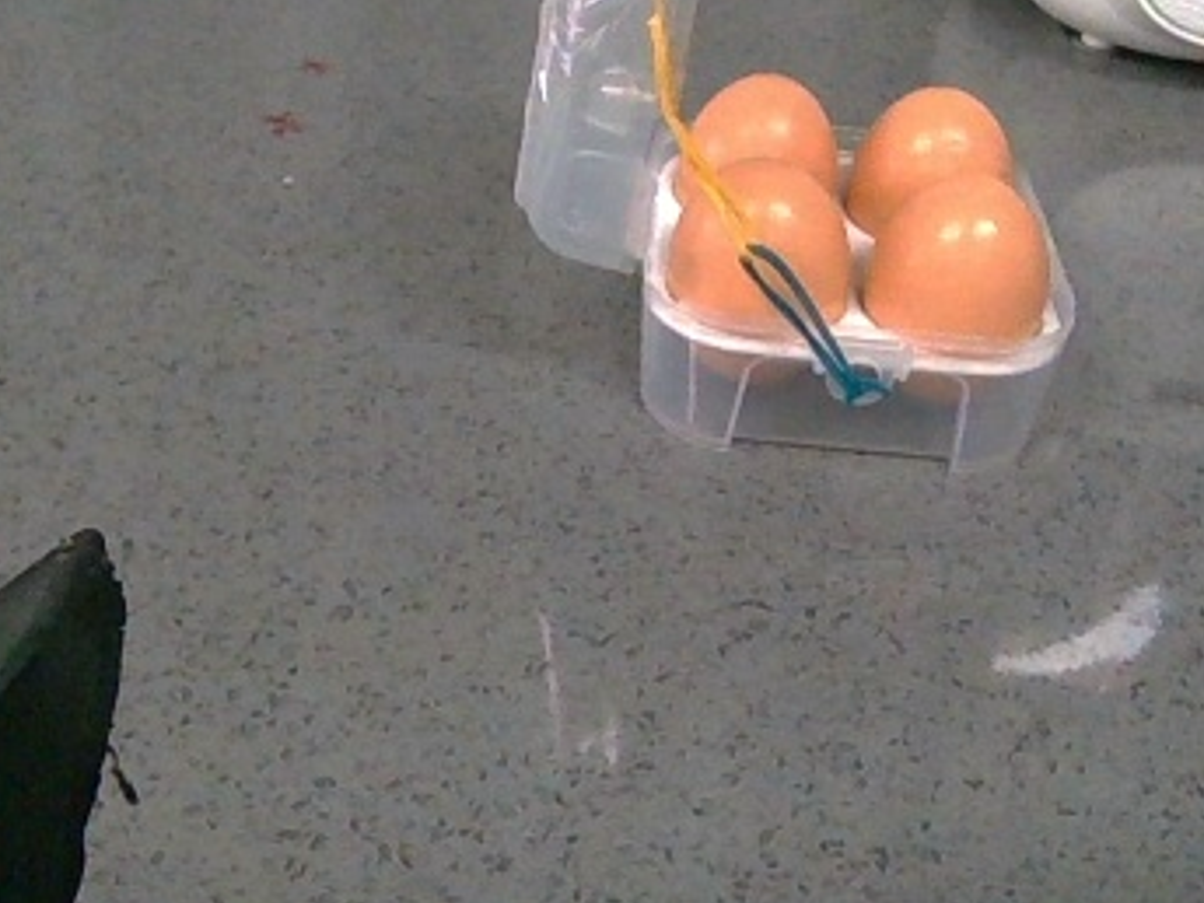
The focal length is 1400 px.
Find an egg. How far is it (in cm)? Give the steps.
Pixel: (936, 131)
Opposite edges: (852, 179), (995, 121)
Span in the image = sqrt((995 - 852)**2 + (179 - 121)**2) = 154 px
Physical span ~ 3.8 cm
Depth = focal length * physical span / span in the image = 1400 * 3.8 / 154 = 34.5 cm
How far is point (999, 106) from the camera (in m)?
0.503
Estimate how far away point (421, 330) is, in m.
0.366
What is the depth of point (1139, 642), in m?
0.285
